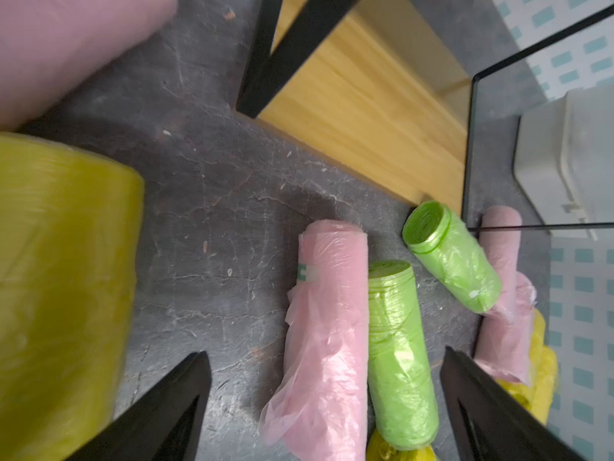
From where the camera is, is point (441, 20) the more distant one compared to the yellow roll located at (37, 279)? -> yep
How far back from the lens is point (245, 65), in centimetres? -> 18
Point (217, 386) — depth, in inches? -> 6
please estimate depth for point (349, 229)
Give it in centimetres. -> 17
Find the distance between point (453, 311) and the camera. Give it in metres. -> 0.31
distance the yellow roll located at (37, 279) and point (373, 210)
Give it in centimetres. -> 22
